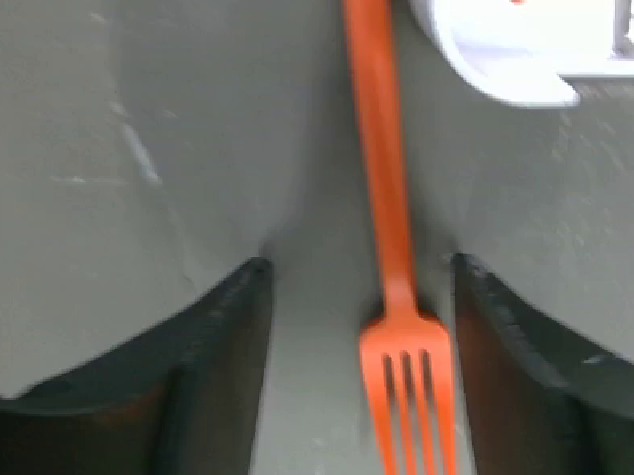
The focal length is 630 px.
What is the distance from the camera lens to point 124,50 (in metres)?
0.132

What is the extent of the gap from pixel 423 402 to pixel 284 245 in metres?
0.056

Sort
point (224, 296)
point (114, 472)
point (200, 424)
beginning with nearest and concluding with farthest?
point (114, 472), point (200, 424), point (224, 296)

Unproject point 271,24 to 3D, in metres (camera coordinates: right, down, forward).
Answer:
(-0.010, -0.045, 0.129)

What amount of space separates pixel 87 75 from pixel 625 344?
0.474ft

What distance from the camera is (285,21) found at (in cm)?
12.8

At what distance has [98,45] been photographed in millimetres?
132

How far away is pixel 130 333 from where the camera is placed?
160 mm

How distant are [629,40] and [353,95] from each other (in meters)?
0.059

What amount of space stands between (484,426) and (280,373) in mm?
68

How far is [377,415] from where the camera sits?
16.4cm

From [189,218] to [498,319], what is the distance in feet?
0.252

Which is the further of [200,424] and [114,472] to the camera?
[200,424]

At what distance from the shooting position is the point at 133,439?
0.064 metres

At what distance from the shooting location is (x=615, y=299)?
0.152 metres

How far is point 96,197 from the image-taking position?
0.146 meters

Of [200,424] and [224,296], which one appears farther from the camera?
[224,296]

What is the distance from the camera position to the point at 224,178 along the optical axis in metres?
0.143

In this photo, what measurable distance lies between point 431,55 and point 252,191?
50 mm

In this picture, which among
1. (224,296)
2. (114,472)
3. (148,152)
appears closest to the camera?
(114,472)

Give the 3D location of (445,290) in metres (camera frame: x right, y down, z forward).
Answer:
(0.032, 0.013, 0.153)

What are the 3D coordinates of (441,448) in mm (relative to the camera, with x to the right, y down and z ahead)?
(34, 57, 171)

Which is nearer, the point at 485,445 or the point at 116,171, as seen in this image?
the point at 485,445
